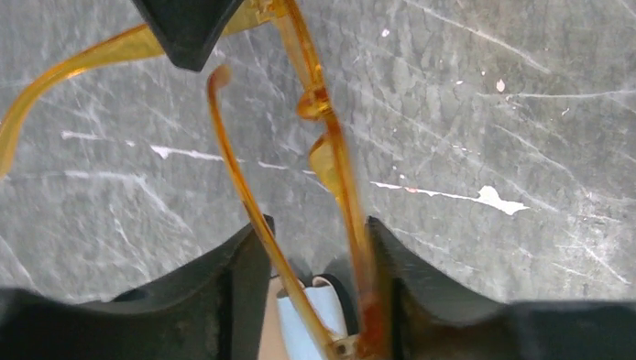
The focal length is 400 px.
Find the distance between point 629,184 and the camera. In mm, please. No need to be exact. Answer in JSON.
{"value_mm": 255}
Measure how far point 128,300 and point 400,74 are from each other. In mm, please. No need to be exact. Answer in JSON.
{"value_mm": 268}
What's the length of the vector from point 328,37 to point 608,42, in mm? No need to be exact. Answer in JSON.
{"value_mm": 198}
Say the depth of point 367,40. In mm, please. No need to be exact. Answer in JSON.
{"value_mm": 307}
Which is at a greater distance from the camera, point 128,300 or point 60,232? Answer in JSON.
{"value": "point 60,232"}
which is nearer, point 328,37 or point 608,42
Answer in JSON.
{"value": "point 608,42"}
